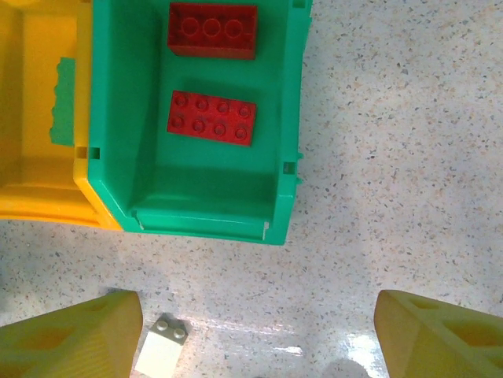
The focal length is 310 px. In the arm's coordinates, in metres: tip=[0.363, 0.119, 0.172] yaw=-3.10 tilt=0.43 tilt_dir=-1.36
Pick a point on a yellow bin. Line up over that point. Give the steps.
Yellow bin: pixel (39, 189)
Going straight down, the gripper lands at: (269, 237)
Error right in the picture ≈ -0.191 m
Error up in the picture ≈ 0.033 m
Picture right, in the arm's axes = (cos(yaw), sin(yaw)) = (cos(-3.10), sin(-3.10)) = (-0.999, -0.042)
Picture up, in the arm's axes = (-sin(yaw), cos(yaw)) = (0.042, -0.999)
Move = error right · picture right + error up · picture up = -0.191 · (-0.999, -0.042) + 0.033 · (0.042, -0.999) = (0.192, -0.025) m
New position = tip + move = (0.363, 0.119) + (0.192, -0.025) = (0.555, 0.094) m
Distance to move = √(0.192² + (-0.025)²) = 0.194 m
Lined up already (within 0.02 m)? 0.194 ≥ 0.02, so no
